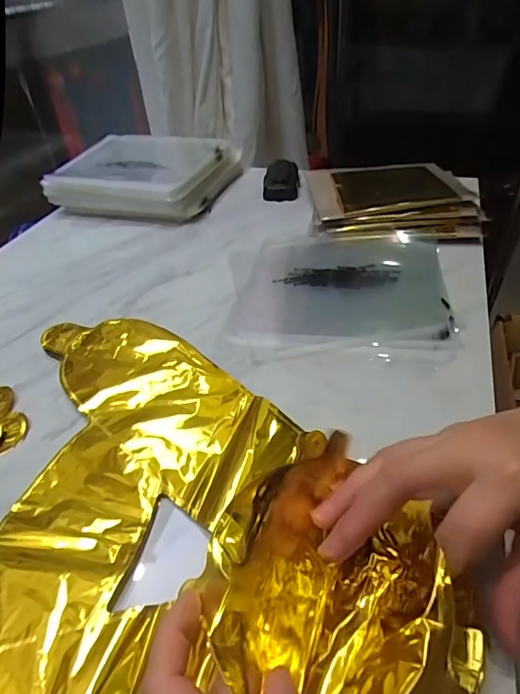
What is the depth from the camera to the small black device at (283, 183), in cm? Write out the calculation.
Edge pixels: (281, 159), (281, 202)
Actual size parallel to the image plane ~ 6.5 cm
Size in pixels = 202 - 159 = 43 px
Focal length ~ 450 px
Depth = focal length * actual size / size in pixels = 450 * 6.5 / 43 = 68.0 cm
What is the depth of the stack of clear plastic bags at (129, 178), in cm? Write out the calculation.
Edge pixels: (45, 175), (228, 185)
Actual size parallel to the image plane ~ 28.6 cm
Size in pixels = sqrt((228 - 45)**2 + (185 - 175)**2) = 183 px
Depth = focal length * actual size / size in pixels = 450 * 28.6 / 183 = 70.3 cm
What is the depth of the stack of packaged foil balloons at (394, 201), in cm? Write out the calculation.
Edge pixels: (311, 201), (480, 201)
Actual size parallel to the image plane ~ 22.3 cm
Size in pixels = 480 - 311 = 169 px
Depth = focal length * actual size / size in pixels = 450 * 22.3 / 169 = 59.4 cm
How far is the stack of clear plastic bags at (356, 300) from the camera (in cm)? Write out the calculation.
Edge pixels: (225, 326), (457, 328)
Actual size parallel to the image plane ~ 24.2 cm
Size in pixels = sqrt((457 - 225)**2 + (328 - 326)**2) = 232 px
Depth = focal length * actual size / size in pixels = 450 * 24.2 / 232 = 46.9 cm
